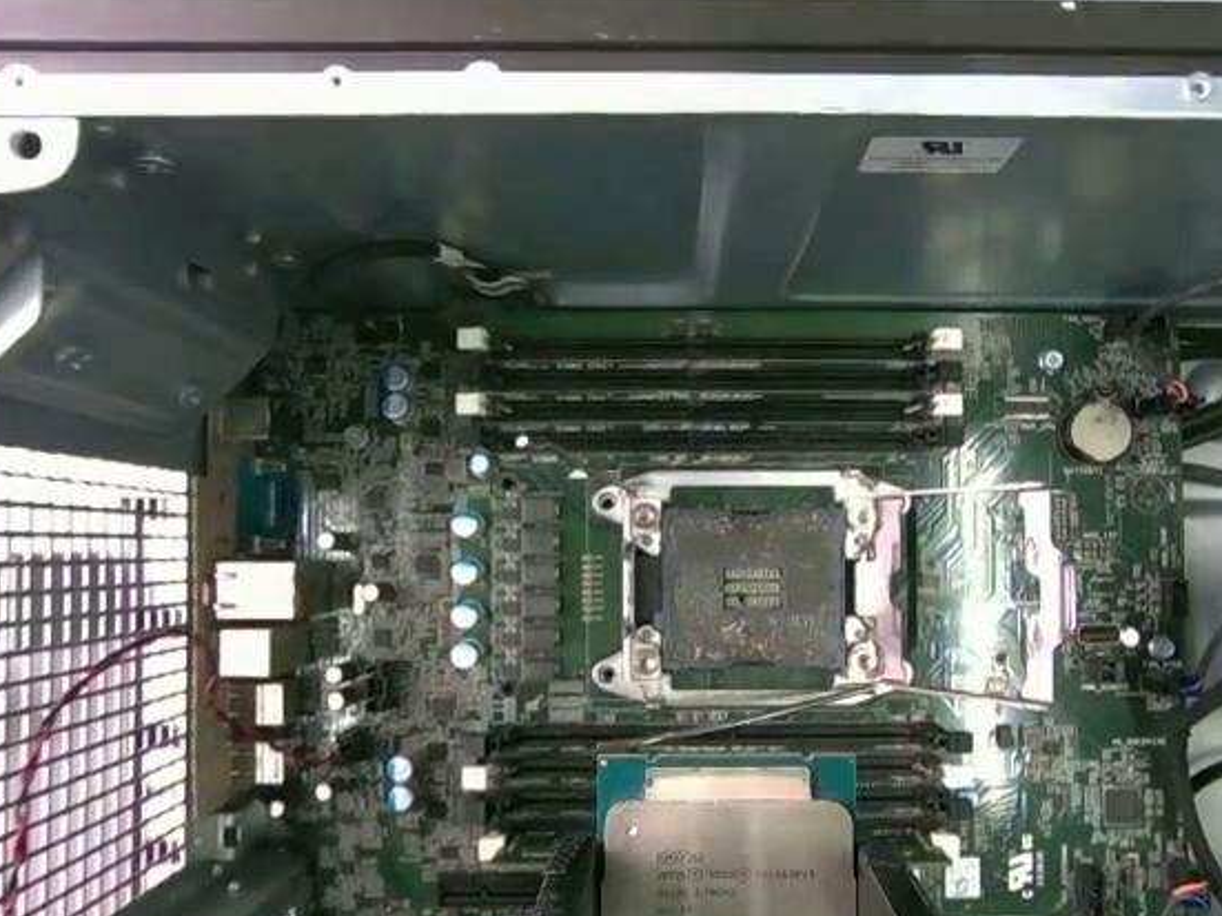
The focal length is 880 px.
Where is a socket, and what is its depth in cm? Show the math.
Position in the image: (746, 584)
Edges: (624, 587), (890, 587)
Apparent span = 890 − 624 = 266 px
Physical span ≈ 8.5 cm
Distance = focal length × physical span ÷ apparent span = 880 × 8.5 ÷ 266 = 28.1 cm
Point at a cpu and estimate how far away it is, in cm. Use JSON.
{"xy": [724, 897], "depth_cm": 14.9}
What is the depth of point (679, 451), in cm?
28.5
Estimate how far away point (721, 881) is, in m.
0.15
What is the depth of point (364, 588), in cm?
27.4
